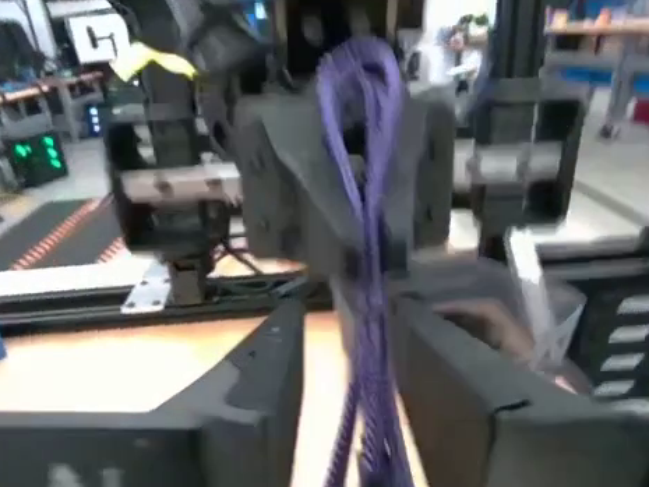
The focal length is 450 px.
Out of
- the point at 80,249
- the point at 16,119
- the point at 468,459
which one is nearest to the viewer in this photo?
the point at 468,459

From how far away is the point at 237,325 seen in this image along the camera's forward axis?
1.700ft

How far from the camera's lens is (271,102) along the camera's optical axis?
158 millimetres

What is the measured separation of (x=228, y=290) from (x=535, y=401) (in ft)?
1.722

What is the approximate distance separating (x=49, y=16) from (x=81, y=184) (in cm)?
241.9

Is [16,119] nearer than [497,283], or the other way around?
[497,283]

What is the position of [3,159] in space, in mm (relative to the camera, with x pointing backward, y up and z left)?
(-4041, 781, 2993)

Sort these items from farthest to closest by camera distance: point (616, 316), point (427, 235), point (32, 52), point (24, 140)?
point (32, 52) → point (24, 140) → point (616, 316) → point (427, 235)

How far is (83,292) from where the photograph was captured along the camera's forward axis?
0.574m

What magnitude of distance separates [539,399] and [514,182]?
0.499ft

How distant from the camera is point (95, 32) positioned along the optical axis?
5.076m

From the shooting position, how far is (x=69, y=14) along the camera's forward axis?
5.004 meters

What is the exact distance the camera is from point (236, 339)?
496mm

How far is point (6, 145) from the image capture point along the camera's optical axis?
13.146ft

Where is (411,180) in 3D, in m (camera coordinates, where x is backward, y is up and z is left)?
(-0.129, 0.018, -0.024)

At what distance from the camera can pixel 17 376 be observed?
0.455 meters

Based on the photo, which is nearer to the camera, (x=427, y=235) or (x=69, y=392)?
(x=427, y=235)

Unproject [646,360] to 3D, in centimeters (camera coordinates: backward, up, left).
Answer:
(-59.2, -15.0, -41.1)

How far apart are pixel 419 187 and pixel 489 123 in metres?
0.050

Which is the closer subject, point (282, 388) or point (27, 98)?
point (282, 388)

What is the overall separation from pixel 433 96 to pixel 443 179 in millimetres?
29

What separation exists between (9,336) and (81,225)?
2.966 m

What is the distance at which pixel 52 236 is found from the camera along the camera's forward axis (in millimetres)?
2982
